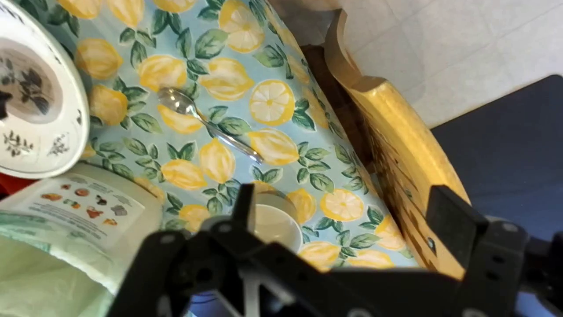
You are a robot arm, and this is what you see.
Q1. Let me know the depth of the spoon seen at (218, 134). (in m)
A1. Looking through the camera, the spoon seen at (218, 134) is about 0.564 m away.

Q2. How far are the blue cloth seen at (175, 145) and the white bowl seen at (72, 101) from each other (m)?
A2. From the blue cloth seen at (175, 145) to the white bowl seen at (72, 101) it is 0.196 m.

Q3. Give the depth of the white bowl seen at (72, 101) relative to the camera. (in m)
A3. The distance between the lens and the white bowl seen at (72, 101) is 0.576 m.

